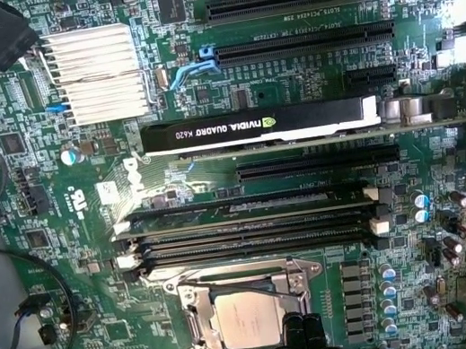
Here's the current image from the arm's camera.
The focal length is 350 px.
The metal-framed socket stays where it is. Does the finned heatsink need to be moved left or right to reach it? Right.
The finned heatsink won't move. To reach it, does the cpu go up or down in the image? Up.
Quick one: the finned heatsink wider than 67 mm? No.
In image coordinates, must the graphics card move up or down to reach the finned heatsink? Up.
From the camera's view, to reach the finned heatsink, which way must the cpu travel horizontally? Left.
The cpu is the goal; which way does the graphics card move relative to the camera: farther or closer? Farther.
